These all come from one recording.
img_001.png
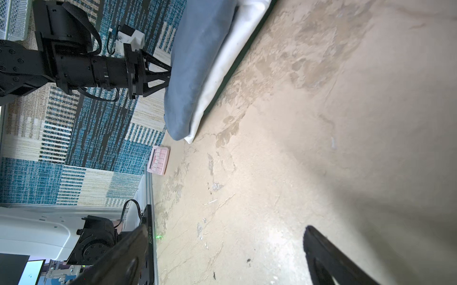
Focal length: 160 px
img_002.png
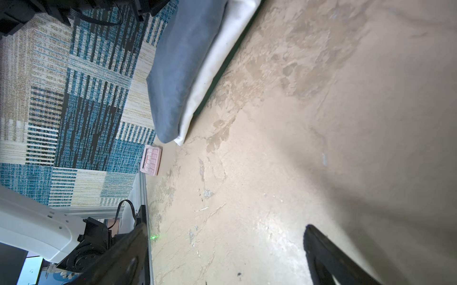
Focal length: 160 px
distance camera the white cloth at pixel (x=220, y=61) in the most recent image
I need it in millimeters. 227 mm.
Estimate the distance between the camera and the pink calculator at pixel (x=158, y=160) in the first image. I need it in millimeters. 474 mm.
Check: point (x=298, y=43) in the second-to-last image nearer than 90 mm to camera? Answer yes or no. No.
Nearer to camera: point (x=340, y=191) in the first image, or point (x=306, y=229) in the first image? Point (x=306, y=229) in the first image.
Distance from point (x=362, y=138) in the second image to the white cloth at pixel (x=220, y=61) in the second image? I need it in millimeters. 187 mm.
